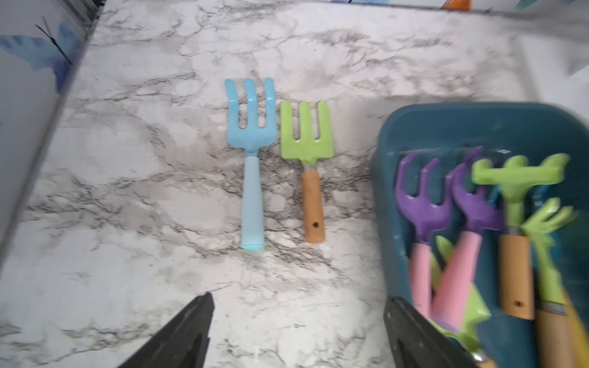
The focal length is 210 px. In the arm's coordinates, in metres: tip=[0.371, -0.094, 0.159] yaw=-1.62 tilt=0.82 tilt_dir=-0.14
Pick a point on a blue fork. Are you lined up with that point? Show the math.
Blue fork: pixel (248, 138)
Spot straight below the gripper: (286, 282)
Gap right in the picture ~ -0.051 m
Gap up in the picture ~ 0.161 m
Picture right, in the arm's axes = (cos(yaw), sin(yaw)) = (cos(-1.62), sin(-1.62)) = (-0.049, -0.999)
Picture up, in the arm's axes = (-sin(yaw), cos(yaw)) = (0.999, -0.049)
Move = gap right * picture right + gap up * picture up = -0.051 * (-0.049, -0.999) + 0.161 * (0.999, -0.049) = (0.163, 0.043) m
New position = tip + move = (0.371, -0.094) + (0.163, 0.043) = (0.534, -0.051) m
Length of the move = sqrt(0.163**2 + 0.043**2) = 0.169 m
Lined up (within 0.02 m)? 0.169 >= 0.02, so no
